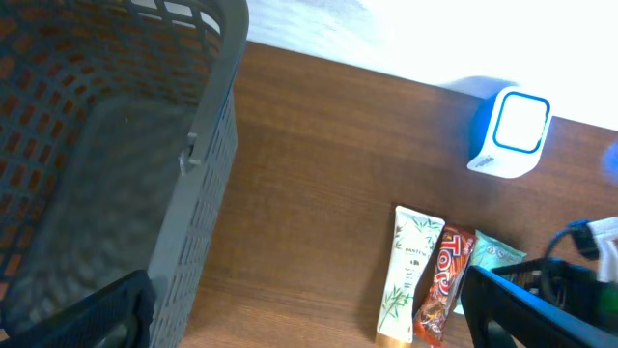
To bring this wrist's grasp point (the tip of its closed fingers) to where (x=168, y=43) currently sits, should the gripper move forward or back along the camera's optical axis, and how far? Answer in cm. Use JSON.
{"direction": "forward", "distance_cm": 24.2}

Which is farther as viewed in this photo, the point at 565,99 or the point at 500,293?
the point at 565,99

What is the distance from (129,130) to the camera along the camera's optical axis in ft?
1.58

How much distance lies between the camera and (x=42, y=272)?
1.391 feet

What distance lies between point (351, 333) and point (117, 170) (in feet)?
1.39

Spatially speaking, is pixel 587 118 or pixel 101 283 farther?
pixel 587 118

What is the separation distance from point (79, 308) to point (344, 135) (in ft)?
1.60

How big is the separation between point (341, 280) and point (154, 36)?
41.1 cm

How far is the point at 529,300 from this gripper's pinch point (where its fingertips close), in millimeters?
57

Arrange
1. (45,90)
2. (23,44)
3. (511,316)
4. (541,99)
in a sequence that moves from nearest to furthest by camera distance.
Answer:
(511,316), (23,44), (45,90), (541,99)

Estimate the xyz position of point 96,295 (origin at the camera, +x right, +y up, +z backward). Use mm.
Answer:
(-53, -30, -77)

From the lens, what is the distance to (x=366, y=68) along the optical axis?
1.874 ft

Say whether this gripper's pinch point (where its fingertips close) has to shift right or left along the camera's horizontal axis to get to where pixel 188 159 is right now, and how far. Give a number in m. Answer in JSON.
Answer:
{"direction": "left", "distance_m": 0.086}

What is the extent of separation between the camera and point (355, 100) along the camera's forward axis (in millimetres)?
555

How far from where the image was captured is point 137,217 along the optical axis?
452 mm

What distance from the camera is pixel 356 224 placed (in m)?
0.50

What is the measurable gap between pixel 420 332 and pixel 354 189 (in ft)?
0.75

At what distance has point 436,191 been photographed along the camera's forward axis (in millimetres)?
522

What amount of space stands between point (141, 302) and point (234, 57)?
193mm

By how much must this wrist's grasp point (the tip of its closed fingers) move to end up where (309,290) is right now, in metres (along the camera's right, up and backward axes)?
(-0.001, -0.139, -0.377)

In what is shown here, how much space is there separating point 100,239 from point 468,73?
62.5 centimetres

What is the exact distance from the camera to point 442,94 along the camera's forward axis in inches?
22.35

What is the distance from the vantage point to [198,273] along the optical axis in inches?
17.27

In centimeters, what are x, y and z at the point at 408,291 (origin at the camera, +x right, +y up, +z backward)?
(14.4, -17.0, -45.8)

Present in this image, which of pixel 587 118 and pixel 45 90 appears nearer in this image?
pixel 45 90

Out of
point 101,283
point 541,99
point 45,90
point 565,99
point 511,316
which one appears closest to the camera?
point 511,316

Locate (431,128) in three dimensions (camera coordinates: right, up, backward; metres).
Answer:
(0.211, 0.083, -0.550)
